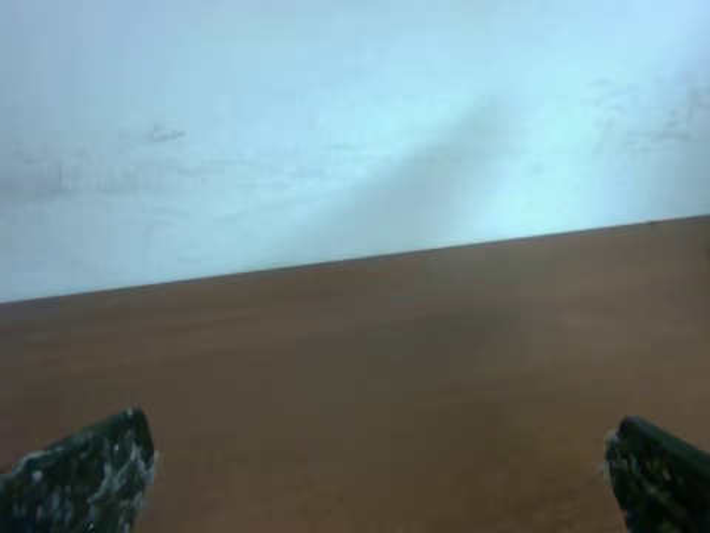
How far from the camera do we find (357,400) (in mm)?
410

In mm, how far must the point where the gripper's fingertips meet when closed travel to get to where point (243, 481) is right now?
291

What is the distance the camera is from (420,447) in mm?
362

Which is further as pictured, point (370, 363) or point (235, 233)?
point (235, 233)

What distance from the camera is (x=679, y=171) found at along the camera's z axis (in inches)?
26.72

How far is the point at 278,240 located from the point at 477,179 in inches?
10.47

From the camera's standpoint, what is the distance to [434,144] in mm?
585

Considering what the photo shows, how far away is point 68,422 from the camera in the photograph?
40.7 centimetres

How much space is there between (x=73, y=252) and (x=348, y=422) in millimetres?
383

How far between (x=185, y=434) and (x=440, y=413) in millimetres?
204

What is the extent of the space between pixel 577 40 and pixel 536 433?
0.466m

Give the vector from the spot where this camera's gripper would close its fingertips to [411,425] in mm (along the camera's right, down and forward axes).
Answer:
(40, 93, 286)

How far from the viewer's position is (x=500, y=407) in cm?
39.3

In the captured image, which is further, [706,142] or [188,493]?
[706,142]

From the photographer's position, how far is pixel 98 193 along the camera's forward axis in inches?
21.14

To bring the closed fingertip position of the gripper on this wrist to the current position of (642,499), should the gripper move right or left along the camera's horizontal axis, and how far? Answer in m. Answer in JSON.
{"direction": "right", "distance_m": 0.046}

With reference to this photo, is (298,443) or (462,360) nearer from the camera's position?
(298,443)

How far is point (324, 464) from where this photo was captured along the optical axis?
0.354 meters

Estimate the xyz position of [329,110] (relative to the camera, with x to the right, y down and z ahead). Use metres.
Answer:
(-0.028, -0.175, 0.543)

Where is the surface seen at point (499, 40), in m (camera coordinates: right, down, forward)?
(0.167, -0.262, 0.543)

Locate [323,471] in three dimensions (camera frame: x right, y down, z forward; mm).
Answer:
(-22, 148, 349)

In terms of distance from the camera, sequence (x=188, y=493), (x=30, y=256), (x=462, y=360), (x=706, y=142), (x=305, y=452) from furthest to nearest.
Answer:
(x=706, y=142) → (x=30, y=256) → (x=462, y=360) → (x=305, y=452) → (x=188, y=493)

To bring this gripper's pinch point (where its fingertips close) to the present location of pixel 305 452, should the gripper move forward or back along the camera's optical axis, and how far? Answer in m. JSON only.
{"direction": "forward", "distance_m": 0.270}

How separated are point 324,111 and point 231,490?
15.37 inches

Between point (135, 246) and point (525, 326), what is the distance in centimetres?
44.6

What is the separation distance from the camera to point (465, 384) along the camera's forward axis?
419 mm

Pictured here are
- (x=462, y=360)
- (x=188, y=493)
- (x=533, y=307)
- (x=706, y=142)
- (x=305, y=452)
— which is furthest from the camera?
(x=706, y=142)
